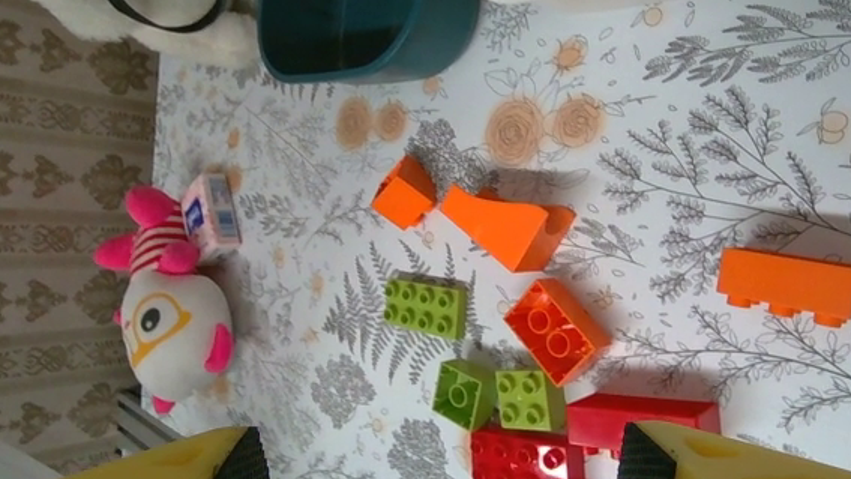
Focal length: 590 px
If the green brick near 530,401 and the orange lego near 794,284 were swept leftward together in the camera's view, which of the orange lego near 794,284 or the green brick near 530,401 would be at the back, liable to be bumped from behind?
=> the orange lego
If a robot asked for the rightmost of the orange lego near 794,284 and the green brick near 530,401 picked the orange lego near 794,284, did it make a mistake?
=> no
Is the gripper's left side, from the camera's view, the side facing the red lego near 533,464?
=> no
